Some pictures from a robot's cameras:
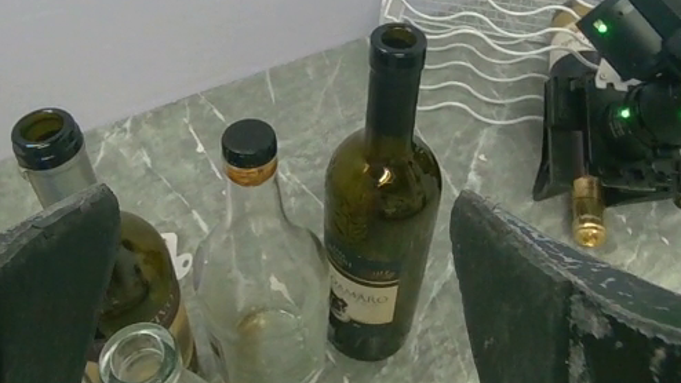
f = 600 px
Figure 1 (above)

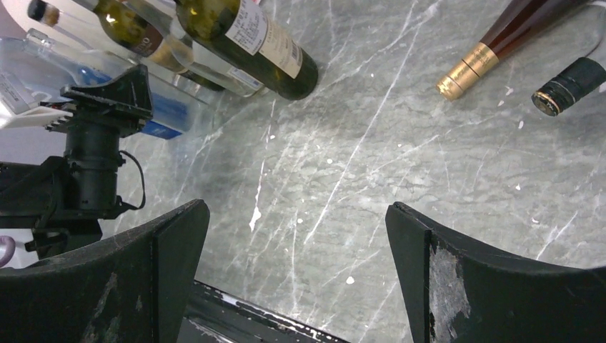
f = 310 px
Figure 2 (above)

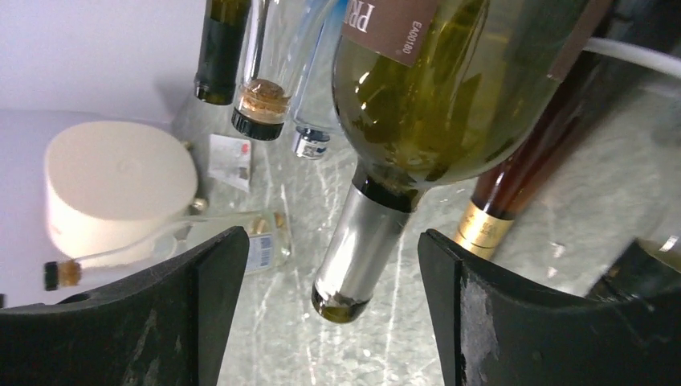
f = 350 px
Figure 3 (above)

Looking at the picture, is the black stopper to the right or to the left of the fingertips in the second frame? Right.
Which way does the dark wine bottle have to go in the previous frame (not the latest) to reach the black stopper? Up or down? Down.
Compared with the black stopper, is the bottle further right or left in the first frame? Right.
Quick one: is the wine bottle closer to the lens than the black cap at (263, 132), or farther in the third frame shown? Closer.
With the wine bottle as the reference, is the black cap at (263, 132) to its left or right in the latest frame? Left.
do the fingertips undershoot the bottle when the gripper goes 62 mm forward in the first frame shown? Yes.
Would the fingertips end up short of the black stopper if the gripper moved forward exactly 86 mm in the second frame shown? Yes.
